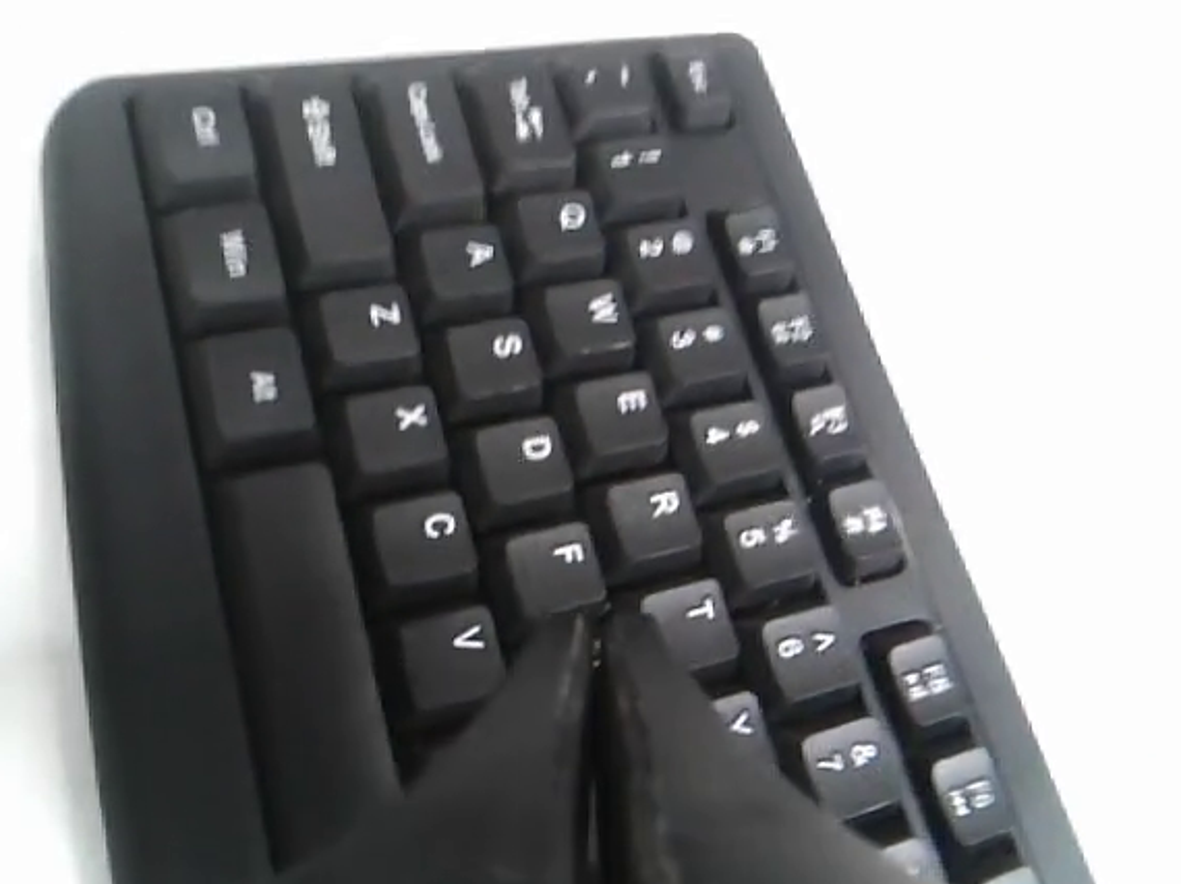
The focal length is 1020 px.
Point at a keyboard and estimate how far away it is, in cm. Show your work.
Pixel: (452, 350)
Edges: (76, 575), (940, 511)
Size in pixels = sqrt((940 - 76)^2 + (575 - 511)^2) = 866 px
Physical size ≈ 14.6 cm
Distance from the camera = focal length * physical size / size in pixels = 1020 * 14.6 / 866 = 17.2 cm
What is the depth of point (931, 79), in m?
0.257
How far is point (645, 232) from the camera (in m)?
0.191
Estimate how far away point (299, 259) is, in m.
0.172
